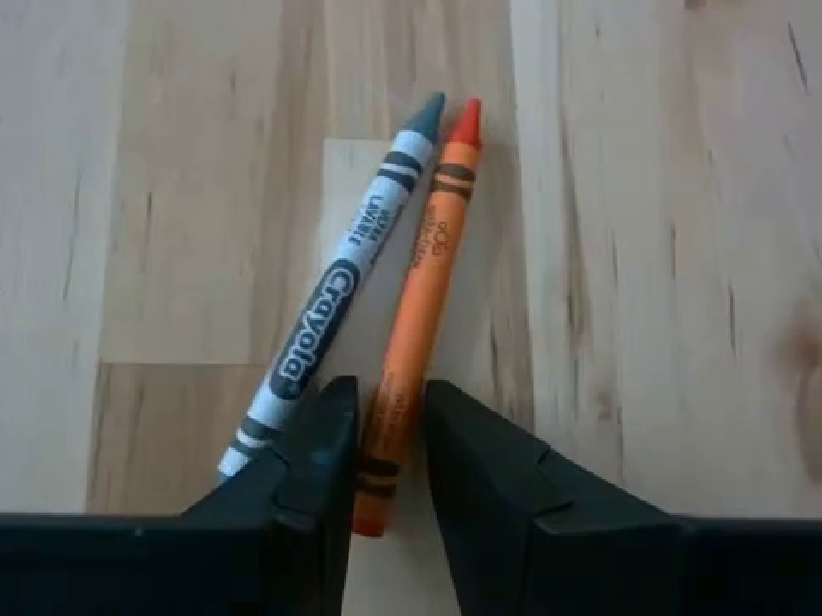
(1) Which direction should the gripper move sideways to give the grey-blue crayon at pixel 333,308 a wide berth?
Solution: Right.
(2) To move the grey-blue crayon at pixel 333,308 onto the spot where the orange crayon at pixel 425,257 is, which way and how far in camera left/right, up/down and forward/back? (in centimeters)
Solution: 2 centimeters to the right, then 1 centimeter up, then 0 centimeters forward.
